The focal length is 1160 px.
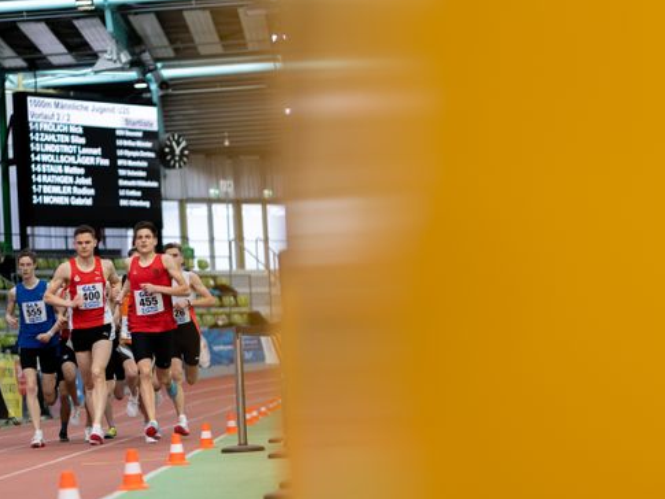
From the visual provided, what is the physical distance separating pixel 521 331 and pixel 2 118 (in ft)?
96.0

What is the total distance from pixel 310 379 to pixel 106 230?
34.4 m

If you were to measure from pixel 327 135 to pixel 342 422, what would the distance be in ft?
1.11

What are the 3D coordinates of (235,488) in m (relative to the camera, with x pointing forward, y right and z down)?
(6.39, -0.53, 1.32)

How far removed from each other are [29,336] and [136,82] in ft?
59.1

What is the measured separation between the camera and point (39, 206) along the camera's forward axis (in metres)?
20.4

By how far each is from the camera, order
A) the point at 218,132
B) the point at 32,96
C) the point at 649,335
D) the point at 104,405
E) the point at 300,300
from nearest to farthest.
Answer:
the point at 649,335 → the point at 300,300 → the point at 104,405 → the point at 32,96 → the point at 218,132

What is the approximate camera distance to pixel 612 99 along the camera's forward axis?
639 mm

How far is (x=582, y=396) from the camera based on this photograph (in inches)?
25.3

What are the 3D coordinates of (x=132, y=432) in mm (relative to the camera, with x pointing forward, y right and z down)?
(12863, -2208, 2020)

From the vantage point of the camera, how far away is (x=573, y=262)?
26.1 inches

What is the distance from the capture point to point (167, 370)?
10400 mm

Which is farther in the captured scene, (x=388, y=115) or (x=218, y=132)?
(x=218, y=132)

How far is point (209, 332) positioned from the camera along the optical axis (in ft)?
95.7

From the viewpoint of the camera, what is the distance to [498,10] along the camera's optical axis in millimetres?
747

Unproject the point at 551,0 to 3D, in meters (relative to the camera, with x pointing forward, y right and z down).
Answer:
(0.69, 0.13, -0.15)

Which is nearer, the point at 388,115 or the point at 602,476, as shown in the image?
the point at 602,476

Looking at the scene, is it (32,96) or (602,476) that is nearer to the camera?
(602,476)

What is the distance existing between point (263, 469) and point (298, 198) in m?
5.98

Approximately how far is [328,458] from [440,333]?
0.63 metres

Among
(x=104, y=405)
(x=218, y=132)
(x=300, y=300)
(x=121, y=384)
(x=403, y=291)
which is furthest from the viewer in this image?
(x=218, y=132)

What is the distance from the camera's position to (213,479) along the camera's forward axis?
696cm

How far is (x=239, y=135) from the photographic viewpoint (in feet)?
127
